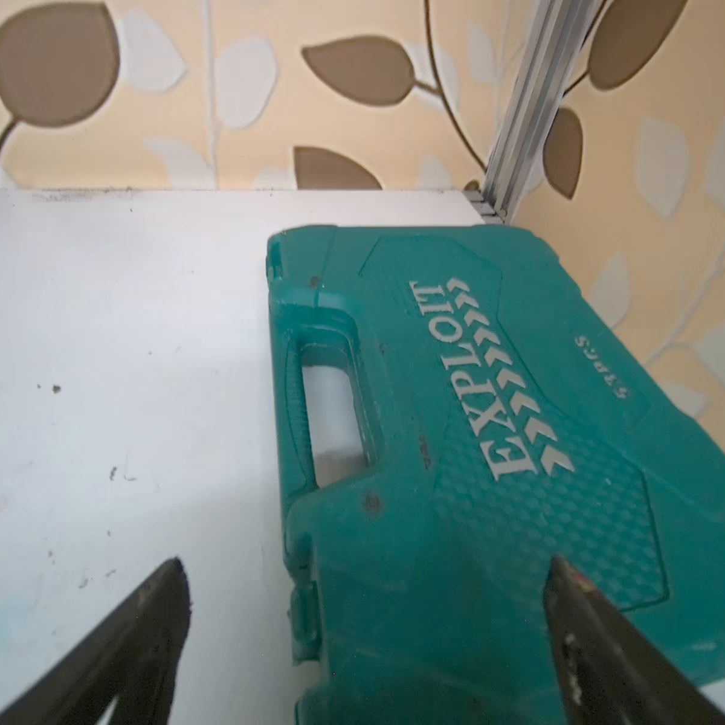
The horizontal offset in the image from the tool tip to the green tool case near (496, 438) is 56 mm to the right.
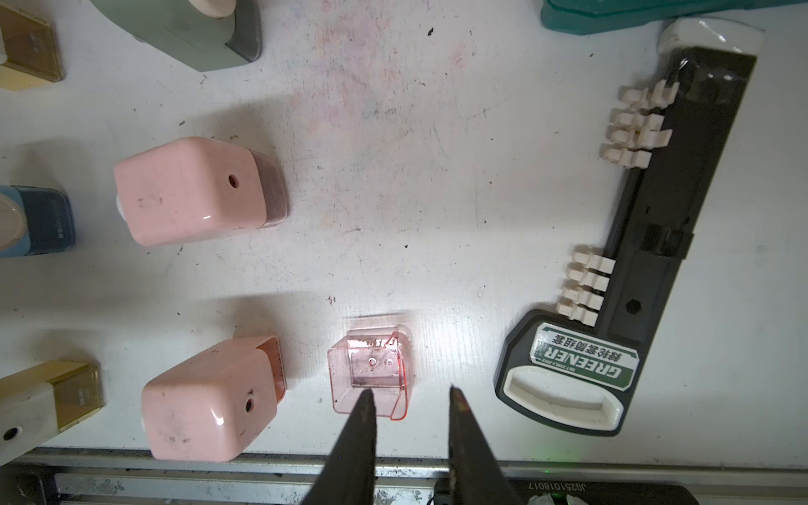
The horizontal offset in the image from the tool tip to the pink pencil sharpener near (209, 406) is 127 mm to the left.
